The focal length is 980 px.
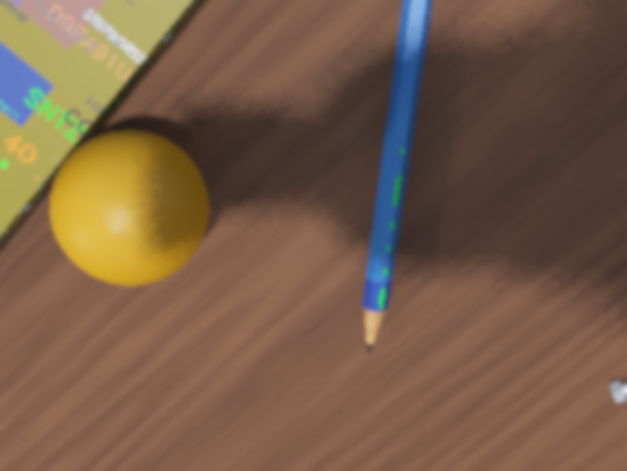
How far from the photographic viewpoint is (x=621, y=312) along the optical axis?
300 mm

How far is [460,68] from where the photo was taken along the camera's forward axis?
10.92 inches

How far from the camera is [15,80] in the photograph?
249 millimetres

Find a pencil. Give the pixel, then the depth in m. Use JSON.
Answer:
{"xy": [400, 123], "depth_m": 0.276}

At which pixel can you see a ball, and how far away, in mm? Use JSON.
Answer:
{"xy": [130, 206], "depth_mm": 253}

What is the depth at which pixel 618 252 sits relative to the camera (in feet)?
0.963

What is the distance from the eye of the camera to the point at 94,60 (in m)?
0.247

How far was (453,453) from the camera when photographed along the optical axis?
1.052 ft

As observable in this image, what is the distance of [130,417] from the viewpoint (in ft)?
1.056
